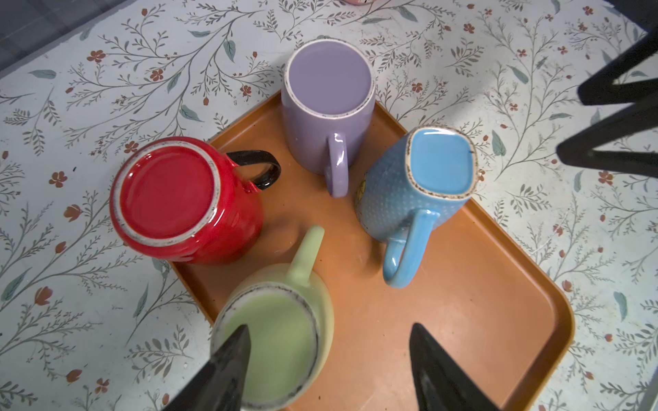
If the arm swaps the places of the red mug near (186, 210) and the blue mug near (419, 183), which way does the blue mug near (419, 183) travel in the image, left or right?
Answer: left
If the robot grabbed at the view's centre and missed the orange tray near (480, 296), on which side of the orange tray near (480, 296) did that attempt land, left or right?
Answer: left
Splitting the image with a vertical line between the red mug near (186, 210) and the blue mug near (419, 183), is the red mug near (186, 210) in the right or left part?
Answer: left
